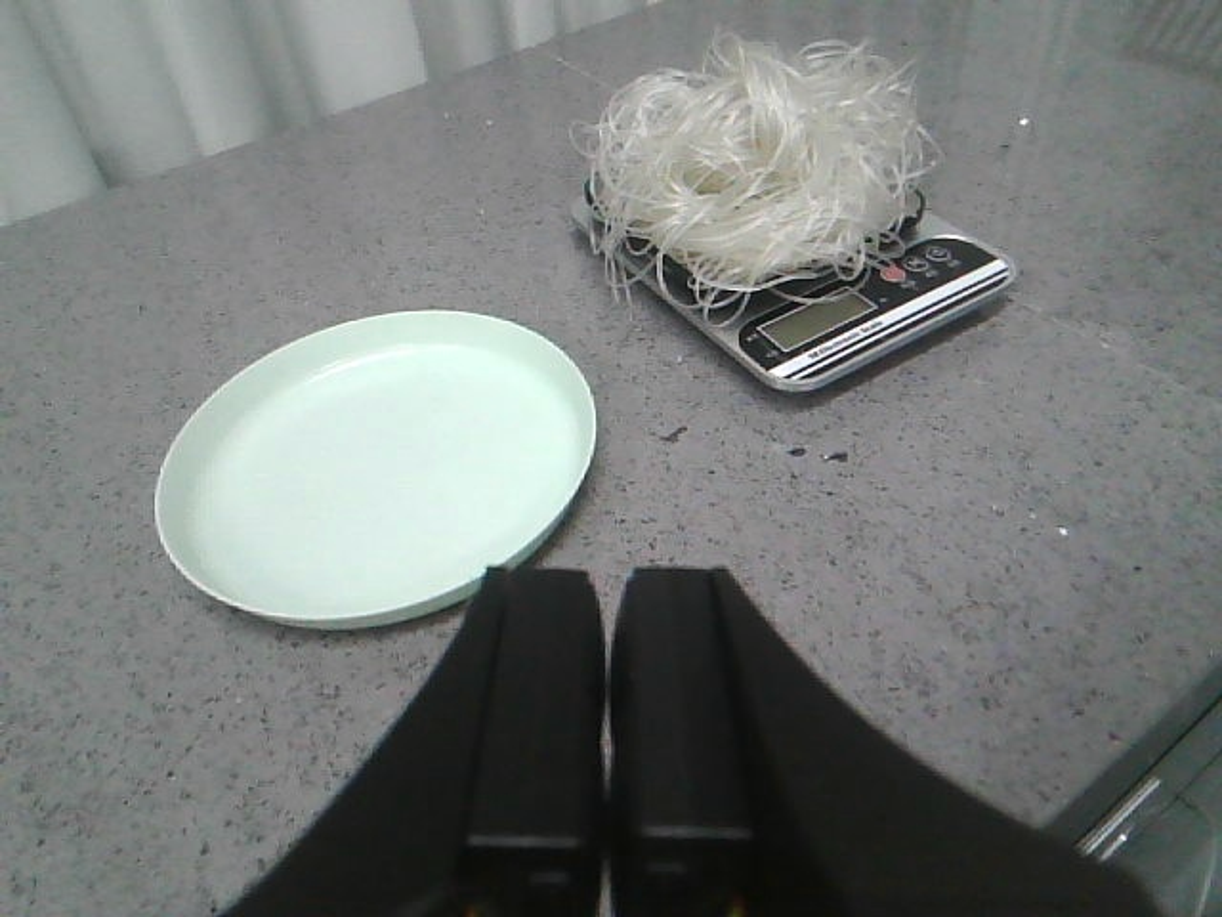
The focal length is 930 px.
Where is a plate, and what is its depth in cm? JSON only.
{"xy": [401, 453], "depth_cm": 42.0}
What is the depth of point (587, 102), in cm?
70.0
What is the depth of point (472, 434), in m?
0.424
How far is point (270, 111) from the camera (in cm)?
71.6
